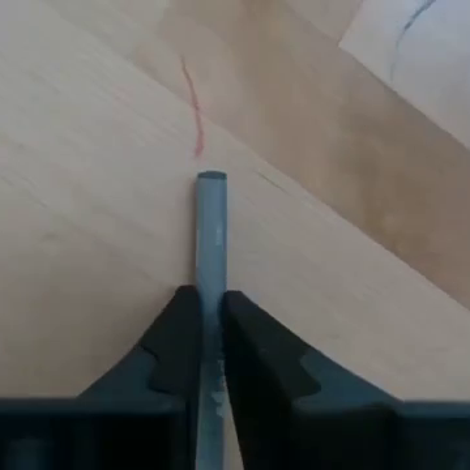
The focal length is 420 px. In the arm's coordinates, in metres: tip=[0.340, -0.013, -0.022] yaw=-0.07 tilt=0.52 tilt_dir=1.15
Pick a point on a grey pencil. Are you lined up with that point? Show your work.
Grey pencil: at (212, 235)
Where the gripper would land: (214, 305)
Offset right in the image ≈ -0.004 m
Offset up in the image ≈ 0.017 m
Image right, in the arm's axes = (cos(yaw), sin(yaw)) = (cos(-0.07), sin(-0.07)) = (0.998, -0.070)
Image up, in the arm's axes = (-sin(yaw), cos(yaw)) = (0.070, 0.998)
Move = offset right × image right + offset up × image up = -0.004 × (0.998, -0.070) + 0.017 × (0.070, 0.998) = (-0.003, 0.017) m
Goal = tip + move = (0.340, -0.013) + (-0.003, 0.017) = (0.337, 0.004) m
Length of the move = √((-0.003)² + 0.017²) = 0.017 m
Lined up (within 0.02 m)? 0.017 < 0.02, so yes
